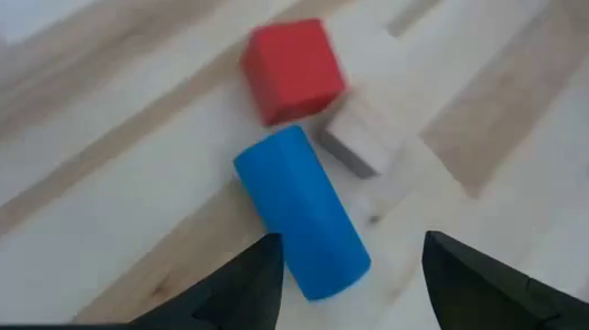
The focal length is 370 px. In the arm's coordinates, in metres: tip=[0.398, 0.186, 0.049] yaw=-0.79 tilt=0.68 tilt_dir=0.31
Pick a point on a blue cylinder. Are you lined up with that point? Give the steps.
Blue cylinder: pixel (300, 210)
Spot straight below the gripper: (326, 254)
Error right in the picture ≈ -0.010 m
Error up in the picture ≈ 0.016 m
Picture right, in the arm's axes = (cos(yaw), sin(yaw)) = (cos(-0.79), sin(-0.79)) = (0.704, -0.710)
Picture up, in the arm's axes = (-sin(yaw), cos(yaw)) = (0.710, 0.704)
Move = error right × picture right + error up × picture up = -0.010 × (0.704, -0.710) + 0.016 × (0.710, 0.704) = (0.004, 0.018) m
Goal = tip + move = (0.398, 0.186) + (0.004, 0.018) = (0.402, 0.204) m
Length of the move = √(0.004² + 0.018²) = 0.018 m
Lined up (within 0.02 m)? 0.018 < 0.02, so yes
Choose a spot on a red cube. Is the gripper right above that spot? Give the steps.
Red cube: pixel (291, 67)
Spot straight below the gripper: (326, 254)
Error right in the picture ≈ -0.016 m
Error up in the picture ≈ 0.068 m
Picture right, in the arm's axes = (cos(yaw), sin(yaw)) = (cos(-0.79), sin(-0.79)) = (0.704, -0.710)
Picture up, in the arm's axes = (-sin(yaw), cos(yaw)) = (0.710, 0.704)
Move = error right × picture right + error up × picture up = -0.016 × (0.704, -0.710) + 0.068 × (0.710, 0.704) = (0.037, 0.059) m
Goal = tip + move = (0.398, 0.186) + (0.037, 0.059) = (0.435, 0.245) m
Length of the move = √(0.037² + 0.059²) = 0.070 m
Lined up (within 0.02 m)? 0.070 ≥ 0.02, so no
